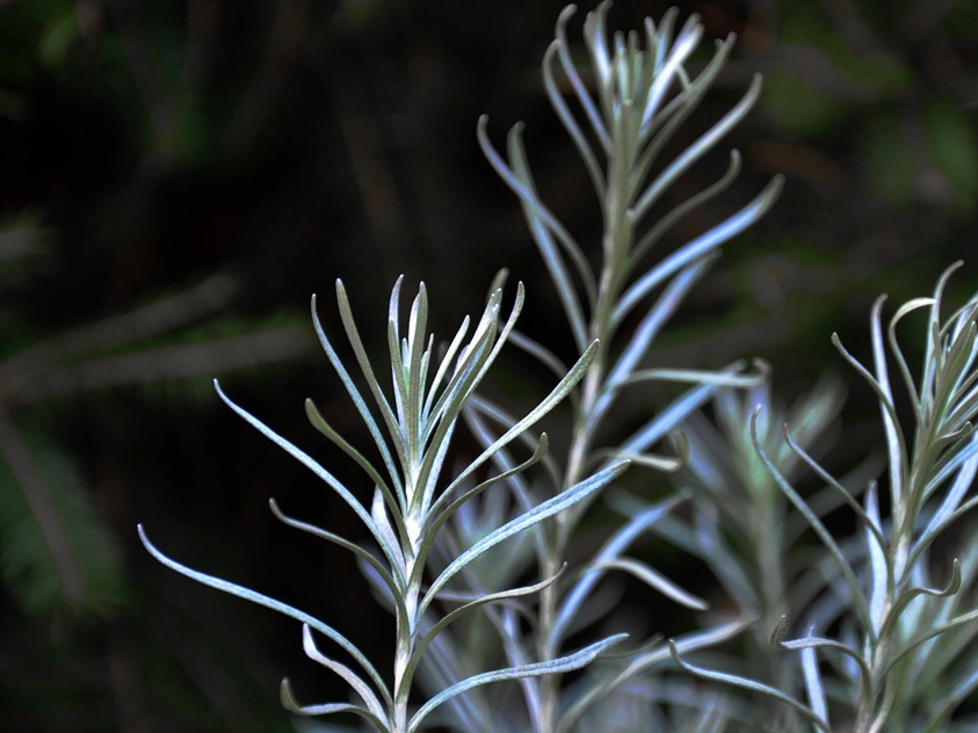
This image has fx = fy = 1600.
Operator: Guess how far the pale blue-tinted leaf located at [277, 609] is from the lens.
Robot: About 7.1 in.
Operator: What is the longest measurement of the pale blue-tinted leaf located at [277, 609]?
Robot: About 1.4 in.
